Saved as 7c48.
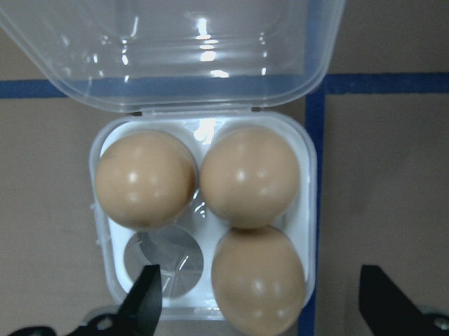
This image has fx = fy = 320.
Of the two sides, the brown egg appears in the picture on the left.
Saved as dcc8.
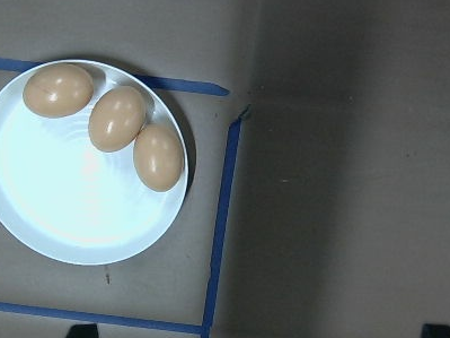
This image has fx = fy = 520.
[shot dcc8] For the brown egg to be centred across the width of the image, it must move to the right.
